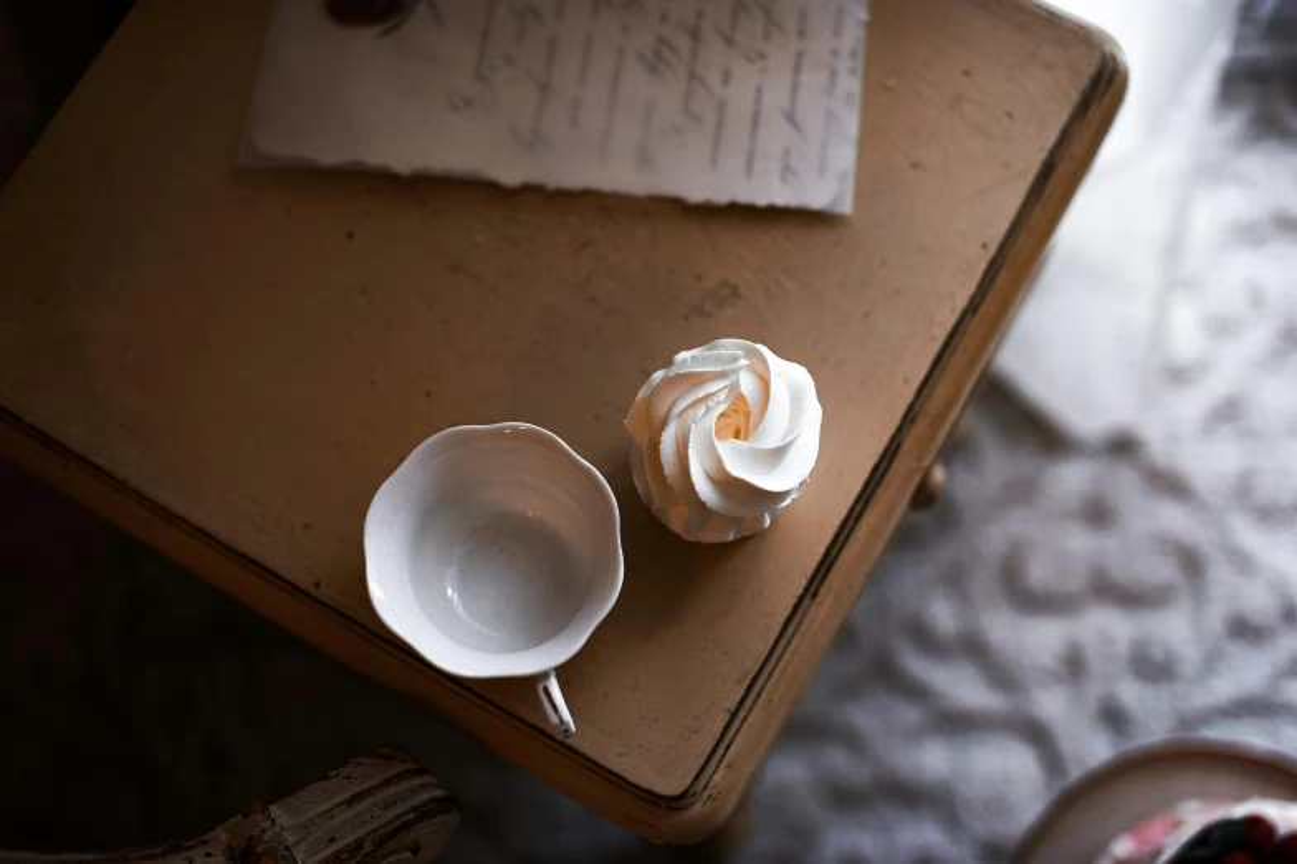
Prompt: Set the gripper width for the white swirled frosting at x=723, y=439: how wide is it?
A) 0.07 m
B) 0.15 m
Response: A)

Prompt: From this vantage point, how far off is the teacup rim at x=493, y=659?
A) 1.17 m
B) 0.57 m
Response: B)

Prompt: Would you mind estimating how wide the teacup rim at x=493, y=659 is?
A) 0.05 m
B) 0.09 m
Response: B)

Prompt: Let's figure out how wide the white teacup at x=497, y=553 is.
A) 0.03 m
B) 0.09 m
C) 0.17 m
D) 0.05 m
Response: B)

